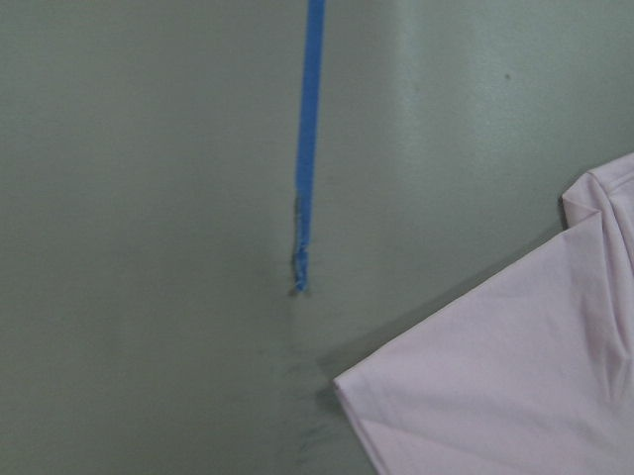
How far away does the surface at (449, 36) sit from the point where this was shot (centimeters)? Format: JSON
Answer:
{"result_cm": 28.3}
Is the surface at (386, 356) nearer than 30cm to the camera or not? Format: JSON
Answer:
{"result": true}
dist the surface at (449, 36) to the surface at (274, 413) (centimeters)? Format: JSON
Answer:
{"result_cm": 24.1}
What is the depth value of the surface at (151, 367) (centimeters)? Format: JSON
Answer:
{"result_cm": 22.6}
Guess how far the surface at (222, 341) is from the lens. In centimeters, please. Format: JSON
Answer:
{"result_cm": 23.3}
Can you estimate how far the surface at (222, 341) is from the surface at (386, 356) (centimeters)? Format: JSON
Answer:
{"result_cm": 8.5}
the camera and the surface at (121, 299) more than 10cm apart? Format: JSON
Answer:
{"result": true}
How far back from the lens is the surface at (37, 144) (centimeters)? Format: JSON
Answer:
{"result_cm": 23.7}
